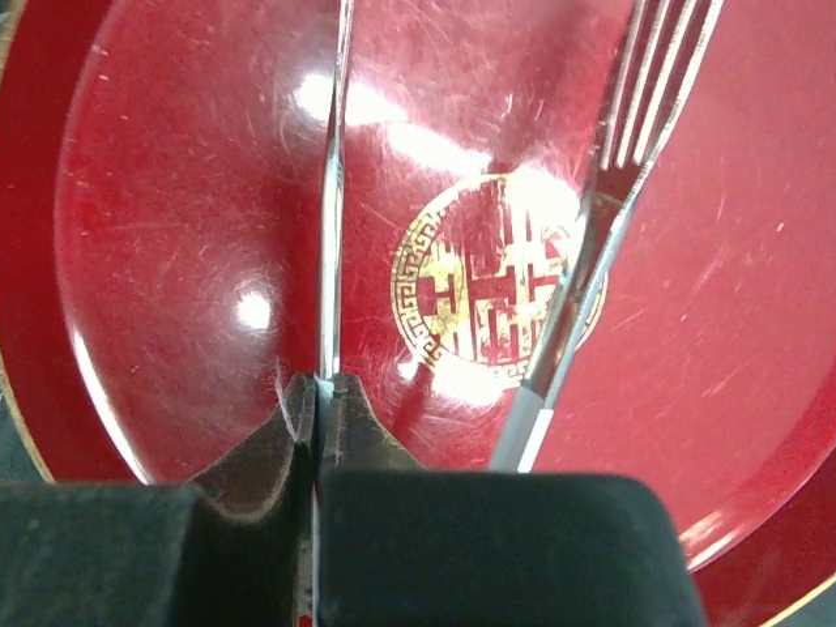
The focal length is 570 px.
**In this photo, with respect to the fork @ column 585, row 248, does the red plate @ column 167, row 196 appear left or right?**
left

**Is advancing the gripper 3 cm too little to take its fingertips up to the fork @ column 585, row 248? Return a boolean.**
true

